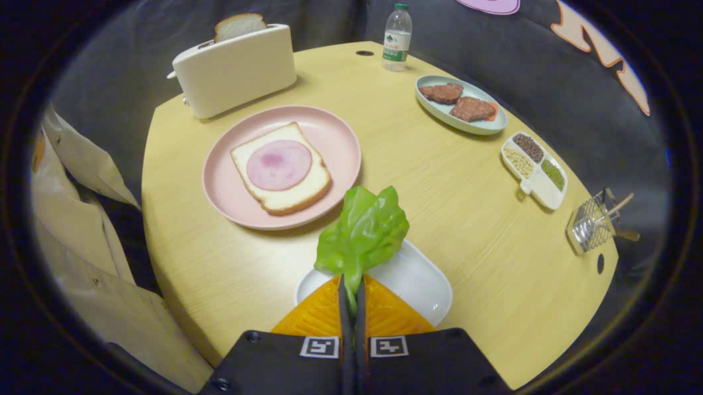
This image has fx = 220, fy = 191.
Operator: How far does the camera sit from the round wooden table seen at 444,200? Answer in cm. Return JSON.
Robot: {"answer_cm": 27.2}
Operator: Where along the depth axis is the pink plate seen at 337,140, counting from the camera? Answer in cm. Return JSON.
Robot: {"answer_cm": 29.3}
Operator: Kindly provide the distance between the point at 478,125 and the leafy greens seen at 364,233. Answer in cm. Return JSON.
Robot: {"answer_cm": 36.3}
Operator: Length of the straight line joining the round wooden table seen at 444,200 and the pink plate seen at 337,140? Answer in cm. Return JSON.
Robot: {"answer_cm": 17.4}
